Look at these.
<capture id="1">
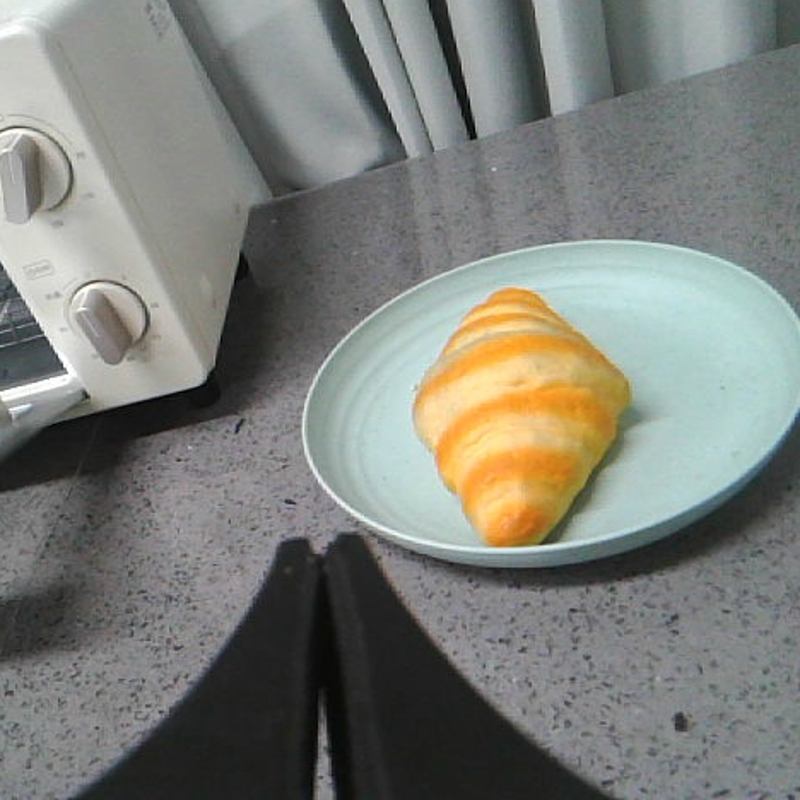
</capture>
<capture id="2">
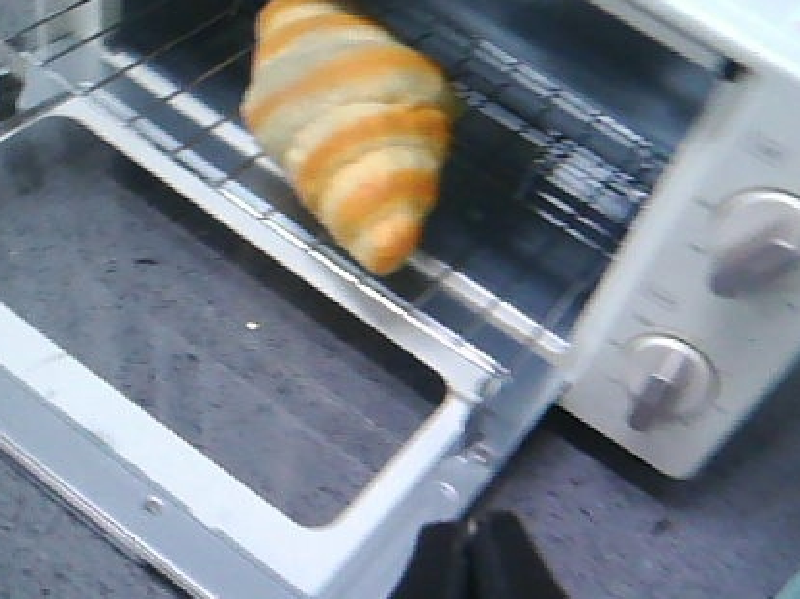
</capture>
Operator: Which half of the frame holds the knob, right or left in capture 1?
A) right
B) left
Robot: B)
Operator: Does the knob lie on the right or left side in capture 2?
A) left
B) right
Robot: B)
